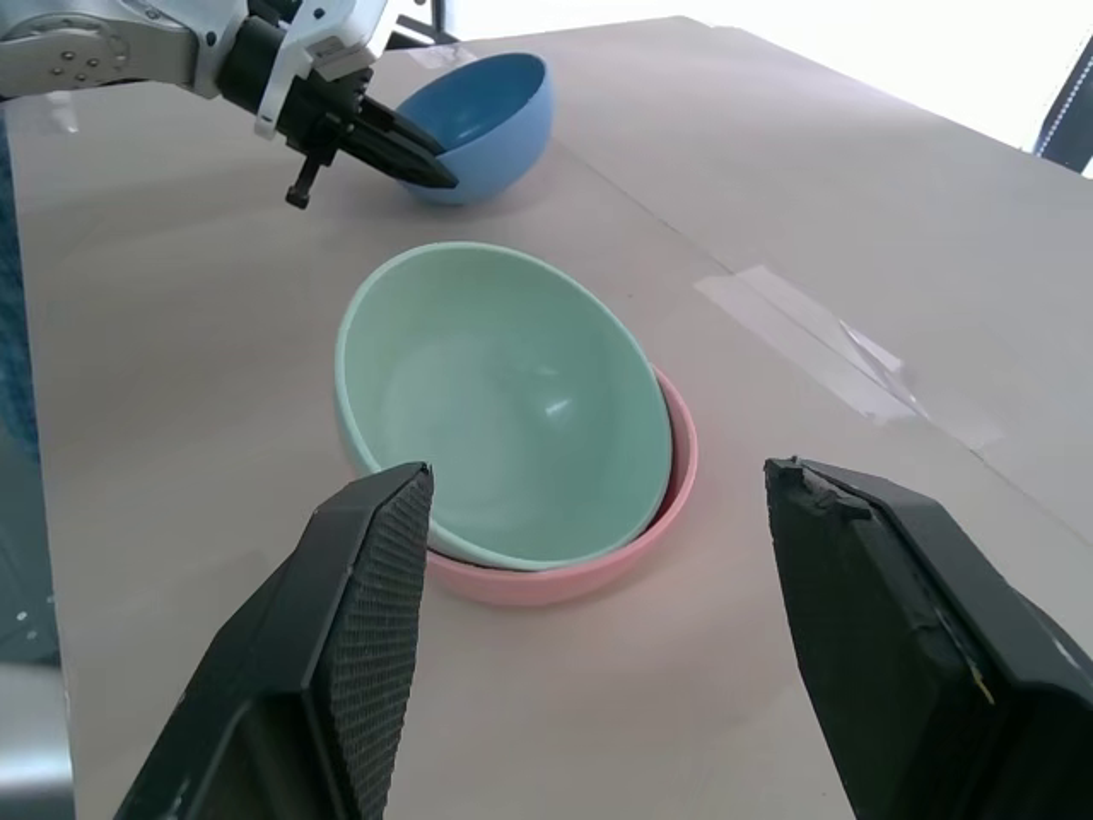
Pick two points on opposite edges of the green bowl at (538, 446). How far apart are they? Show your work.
Actual size: about 13.4 cm
Opposite edges: (373, 273), (628, 540)
Size in the image = sqrt((628 - 373)^2 + (540 - 273)^2) = 369 px
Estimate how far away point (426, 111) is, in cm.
47.6
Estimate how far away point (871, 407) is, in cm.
36.4
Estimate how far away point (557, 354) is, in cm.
28.9
